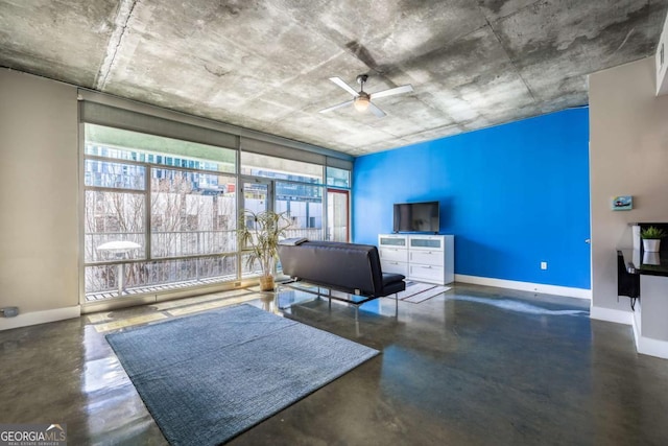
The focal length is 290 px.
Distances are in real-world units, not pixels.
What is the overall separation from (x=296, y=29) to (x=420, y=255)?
4.56 metres

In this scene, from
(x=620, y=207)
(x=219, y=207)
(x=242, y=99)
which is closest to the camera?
(x=620, y=207)

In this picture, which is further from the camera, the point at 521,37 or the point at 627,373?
the point at 521,37

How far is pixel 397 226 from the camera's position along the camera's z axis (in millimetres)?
6625

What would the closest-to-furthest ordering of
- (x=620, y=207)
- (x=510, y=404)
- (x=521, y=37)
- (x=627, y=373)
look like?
(x=510, y=404)
(x=627, y=373)
(x=521, y=37)
(x=620, y=207)

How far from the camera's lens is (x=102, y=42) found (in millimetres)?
2857

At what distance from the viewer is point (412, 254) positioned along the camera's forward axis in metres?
6.02

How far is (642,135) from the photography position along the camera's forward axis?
327 centimetres

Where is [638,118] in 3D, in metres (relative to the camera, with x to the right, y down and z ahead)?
(3.48, -1.19, 3.29)

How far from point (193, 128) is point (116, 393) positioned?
4126 millimetres

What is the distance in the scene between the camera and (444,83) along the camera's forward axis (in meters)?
3.77

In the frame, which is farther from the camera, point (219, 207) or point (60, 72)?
point (219, 207)

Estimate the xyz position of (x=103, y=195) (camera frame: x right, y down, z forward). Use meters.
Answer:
(-3.35, -0.40, 4.19)

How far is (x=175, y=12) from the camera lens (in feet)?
8.05

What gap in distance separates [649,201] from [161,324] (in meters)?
5.84

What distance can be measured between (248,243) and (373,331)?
3345 millimetres

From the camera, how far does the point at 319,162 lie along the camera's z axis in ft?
23.2

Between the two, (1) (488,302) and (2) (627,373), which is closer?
(2) (627,373)

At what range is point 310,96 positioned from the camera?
13.6 feet

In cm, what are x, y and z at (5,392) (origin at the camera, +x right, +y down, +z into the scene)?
(-239, 123, 210)

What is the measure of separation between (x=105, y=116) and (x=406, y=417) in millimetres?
5148

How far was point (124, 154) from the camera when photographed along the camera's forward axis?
432 centimetres

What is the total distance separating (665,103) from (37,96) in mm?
7340
